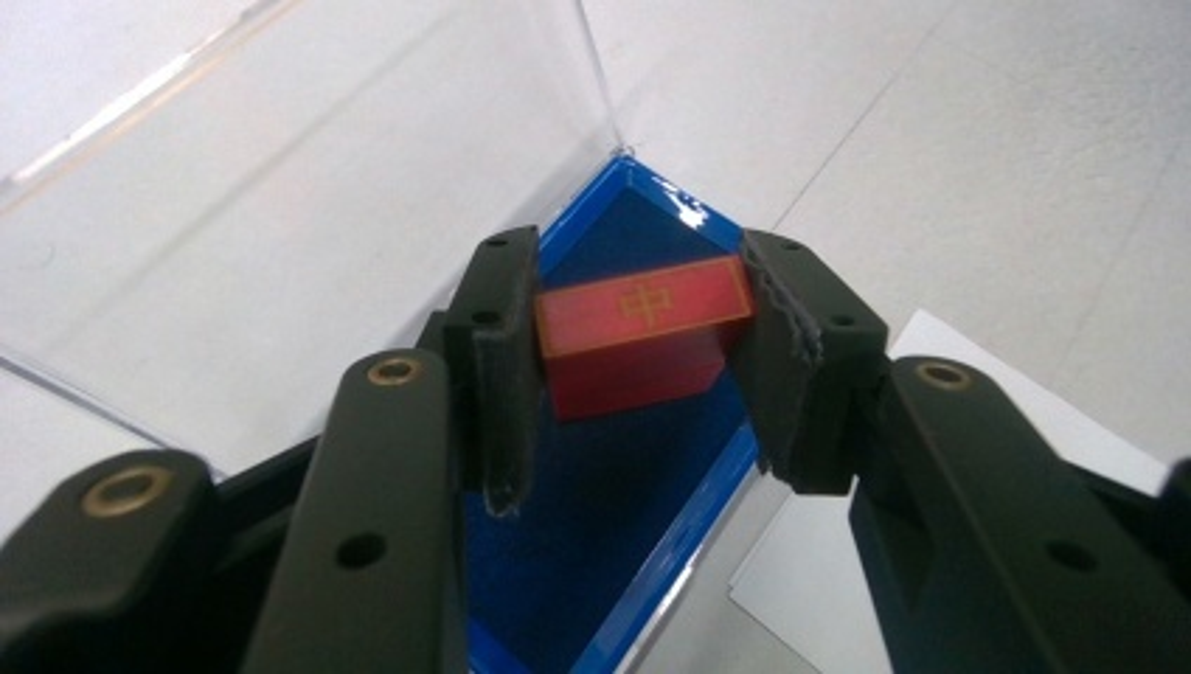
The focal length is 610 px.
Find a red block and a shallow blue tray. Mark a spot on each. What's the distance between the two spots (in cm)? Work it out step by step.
Red block: at (639, 329), depth ~ 9.9 cm
Shallow blue tray: at (577, 565), depth ~ 14.2 cm
Offset in the image plane ~ 5.6 cm
Depth offset = 14.2 - 9.9 = 4.3 cm
Total distance = sqrt(offset in the image plane**2 + depth offset**2) = sqrt(5.6**2 + 4.3**2) = 7.1 cm
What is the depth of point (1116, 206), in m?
0.201
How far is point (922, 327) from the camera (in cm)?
18.3
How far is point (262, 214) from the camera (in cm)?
19.3
